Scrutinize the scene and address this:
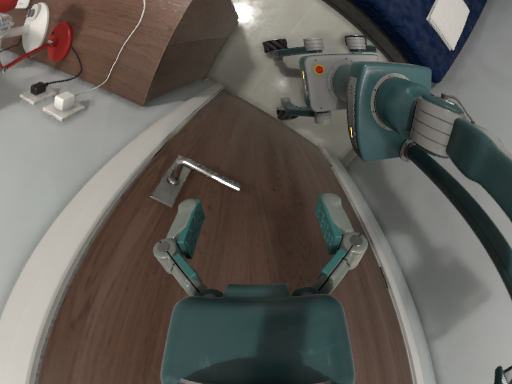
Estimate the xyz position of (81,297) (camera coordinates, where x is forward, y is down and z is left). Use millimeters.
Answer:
(139, 119, 197)

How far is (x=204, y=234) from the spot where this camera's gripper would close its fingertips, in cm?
22.3

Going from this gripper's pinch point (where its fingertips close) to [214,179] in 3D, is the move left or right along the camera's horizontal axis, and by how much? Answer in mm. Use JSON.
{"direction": "left", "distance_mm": 73}

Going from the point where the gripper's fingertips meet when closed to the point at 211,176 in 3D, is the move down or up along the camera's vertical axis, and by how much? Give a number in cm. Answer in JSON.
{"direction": "up", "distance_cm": 3.5}

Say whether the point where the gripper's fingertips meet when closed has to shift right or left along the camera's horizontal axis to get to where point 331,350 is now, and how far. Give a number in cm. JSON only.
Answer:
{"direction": "right", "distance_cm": 1.8}

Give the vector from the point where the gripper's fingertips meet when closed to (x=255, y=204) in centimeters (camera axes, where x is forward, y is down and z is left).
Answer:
(33.4, 2.0, 0.3)

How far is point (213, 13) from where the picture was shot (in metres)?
0.483

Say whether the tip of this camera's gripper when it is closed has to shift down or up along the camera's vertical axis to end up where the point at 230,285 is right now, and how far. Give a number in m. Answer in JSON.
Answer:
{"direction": "down", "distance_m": 0.024}

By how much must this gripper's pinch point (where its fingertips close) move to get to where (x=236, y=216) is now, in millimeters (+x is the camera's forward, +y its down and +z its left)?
(270, 40, 41)

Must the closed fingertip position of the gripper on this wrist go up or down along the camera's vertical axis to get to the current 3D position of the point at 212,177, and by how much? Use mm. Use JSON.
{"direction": "up", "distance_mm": 33}

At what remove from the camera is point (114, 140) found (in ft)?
1.065

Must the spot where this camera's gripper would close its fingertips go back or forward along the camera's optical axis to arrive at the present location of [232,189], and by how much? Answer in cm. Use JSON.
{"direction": "forward", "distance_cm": 23.6}

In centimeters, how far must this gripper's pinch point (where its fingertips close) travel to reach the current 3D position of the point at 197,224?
3.8

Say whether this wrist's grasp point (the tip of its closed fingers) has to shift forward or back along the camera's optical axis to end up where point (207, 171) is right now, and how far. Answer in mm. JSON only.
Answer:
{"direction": "forward", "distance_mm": 210}

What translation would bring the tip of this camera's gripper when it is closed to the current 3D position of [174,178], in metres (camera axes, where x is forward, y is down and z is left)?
(0.219, -0.033, 0.150)

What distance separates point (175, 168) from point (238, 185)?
0.386ft

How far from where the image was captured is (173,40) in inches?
15.45

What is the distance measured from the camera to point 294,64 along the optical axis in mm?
1041
